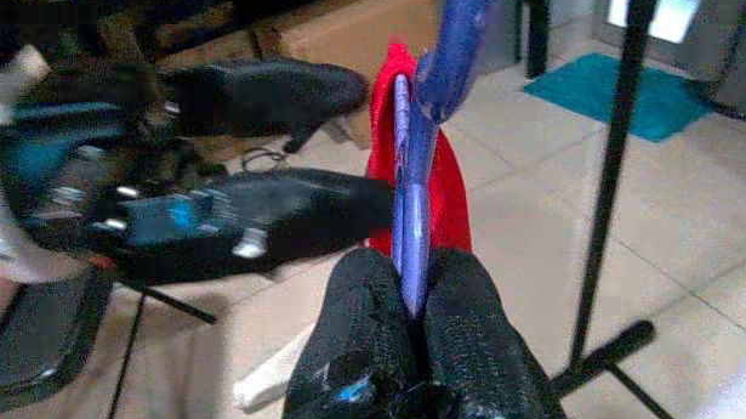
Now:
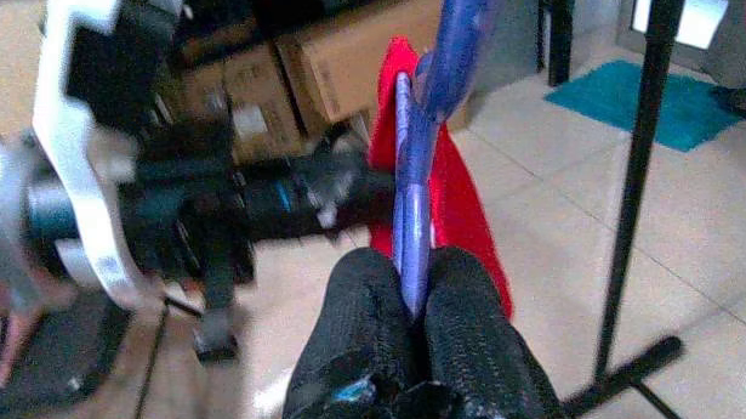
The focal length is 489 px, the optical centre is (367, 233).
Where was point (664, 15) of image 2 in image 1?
[642, 1]
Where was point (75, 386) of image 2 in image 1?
[48, 376]
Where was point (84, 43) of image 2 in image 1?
moved
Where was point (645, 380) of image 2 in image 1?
[619, 363]
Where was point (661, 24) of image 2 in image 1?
[639, 10]
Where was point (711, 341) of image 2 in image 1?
[681, 326]
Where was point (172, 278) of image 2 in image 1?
moved
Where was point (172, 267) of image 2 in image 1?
moved
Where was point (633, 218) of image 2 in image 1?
[610, 203]
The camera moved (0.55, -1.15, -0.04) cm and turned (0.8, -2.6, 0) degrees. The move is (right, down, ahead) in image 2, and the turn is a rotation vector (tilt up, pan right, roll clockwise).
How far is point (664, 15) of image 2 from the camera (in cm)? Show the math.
In image 1: (642, 1)
Lens distortion: small
Without the rotation = (642, 1) rotated by (-0.8, 2.6, 0) degrees = (670, 3)
Shift in y = 3 - 15 = -12 px
Pixels from centre = 3 - 233 = -230 px
Depth = (focal length * move down - pixels from centre * move ahead) / shift = (489 * (-1.15) - (-230) * (-0.04)) / (-12) = (-562.35 - 9.2) / (-12) = -571.55 / (-12) = 47.6 cm
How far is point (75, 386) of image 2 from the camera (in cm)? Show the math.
In image 1: (48, 376)
Lens distortion: small
Without the rotation = (48, 376) rotated by (-0.8, 2.6, 0) degrees = (78, 379)
Shift in y = 379 - 386 = -7 px, too small to triangulate
Estimated depth: about 73.4 cm
